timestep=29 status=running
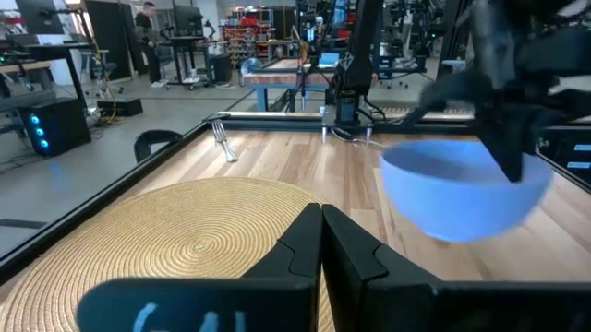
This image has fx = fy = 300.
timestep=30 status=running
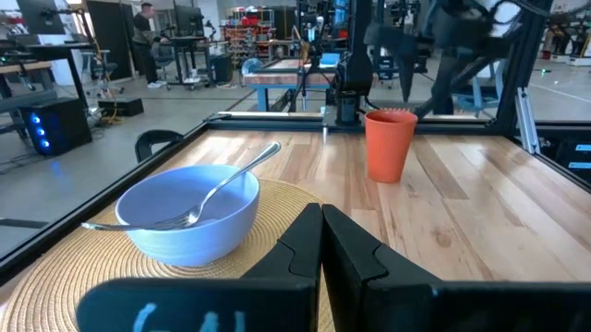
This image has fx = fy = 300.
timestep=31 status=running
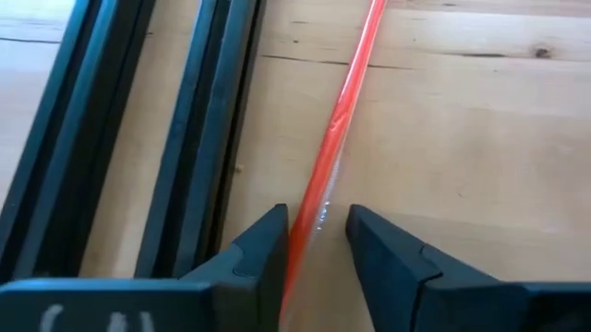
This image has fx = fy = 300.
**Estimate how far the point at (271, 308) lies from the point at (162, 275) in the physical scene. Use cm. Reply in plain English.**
The Euclidean distance from the point at (162, 275) to the point at (271, 308) measures 5.0 cm.

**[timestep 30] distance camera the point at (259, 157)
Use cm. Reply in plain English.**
The z-distance from the camera to the point at (259, 157) is 40.4 cm.

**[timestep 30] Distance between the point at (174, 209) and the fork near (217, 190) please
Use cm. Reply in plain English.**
Straight-line distance, the point at (174, 209) to the fork near (217, 190): 6.2 cm.

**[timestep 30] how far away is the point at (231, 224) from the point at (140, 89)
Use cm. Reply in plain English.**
Taking depth into account, the point at (140, 89) and the point at (231, 224) are 578.2 cm apart.

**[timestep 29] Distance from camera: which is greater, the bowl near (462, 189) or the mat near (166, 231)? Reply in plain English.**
Out of the bowl near (462, 189) and the mat near (166, 231), the one further from the camera is the mat.

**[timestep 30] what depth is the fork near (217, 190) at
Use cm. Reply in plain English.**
The distance from the camera to the fork near (217, 190) is 39.7 cm.

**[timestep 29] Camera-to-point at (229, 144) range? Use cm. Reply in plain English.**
The scene depth at the point at (229, 144) is 74.6 cm.

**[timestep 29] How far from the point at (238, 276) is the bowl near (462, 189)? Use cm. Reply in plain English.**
distance from the bowl near (462, 189) to the point at (238, 276) is roughly 24.5 cm

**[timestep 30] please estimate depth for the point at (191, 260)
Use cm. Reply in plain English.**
The point at (191, 260) appears at a camera distance of 31.3 cm.

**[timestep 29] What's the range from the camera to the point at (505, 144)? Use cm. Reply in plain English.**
The distance between the lens and the point at (505, 144) is 30.7 cm.

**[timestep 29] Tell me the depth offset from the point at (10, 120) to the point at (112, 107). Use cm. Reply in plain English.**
Subtracting the depth of the point at (10, 120) from that of the point at (112, 107) gives 93.4 cm.

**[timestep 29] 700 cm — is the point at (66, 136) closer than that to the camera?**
yes

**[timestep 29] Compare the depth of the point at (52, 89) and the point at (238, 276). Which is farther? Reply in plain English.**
From the camera's viewpoint, the farther of the point at (52, 89) and the point at (238, 276) is the point at (52, 89).

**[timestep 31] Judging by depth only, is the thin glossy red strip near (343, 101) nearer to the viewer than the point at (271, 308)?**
no

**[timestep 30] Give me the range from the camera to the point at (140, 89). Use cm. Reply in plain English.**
Measured from the camera, the point at (140, 89) is 521.5 cm away.

